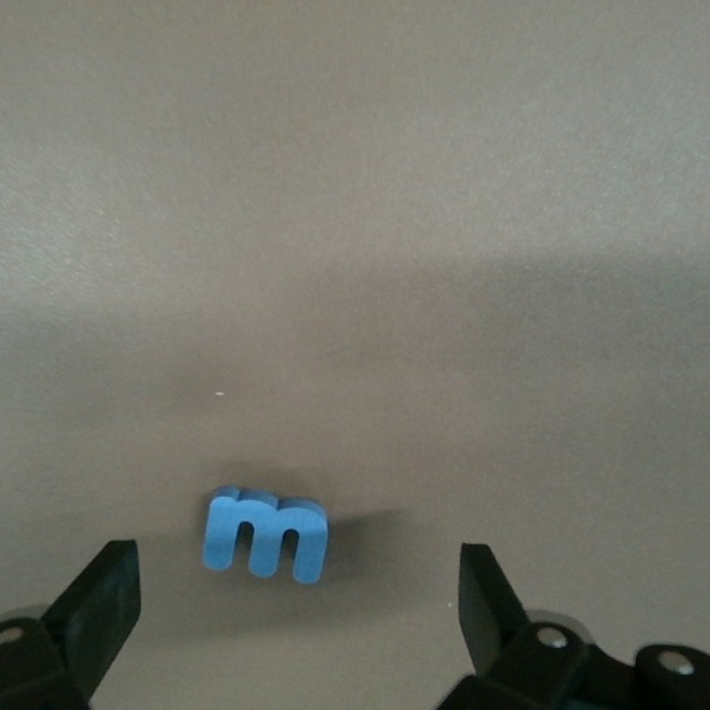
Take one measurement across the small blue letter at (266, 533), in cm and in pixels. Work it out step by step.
Physical size ≈ 2.5 cm
Opposite edges: (260, 575), (273, 495)
Size in the image = √((273 − 260)² + (575 − 495)²) = 81 px
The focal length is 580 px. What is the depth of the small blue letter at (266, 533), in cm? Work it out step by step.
Distance from the camera = focal length × physical size ÷ size in the image = 580 × 2.5 ÷ 81 = 17.9 cm
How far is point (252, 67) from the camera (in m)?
0.159
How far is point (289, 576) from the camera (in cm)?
18.2
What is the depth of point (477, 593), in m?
0.130
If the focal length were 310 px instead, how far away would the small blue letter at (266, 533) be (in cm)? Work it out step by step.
Distance from the camera = focal length × physical size ÷ size in the image = 310 × 2.5 ÷ 81 = 9.6 cm
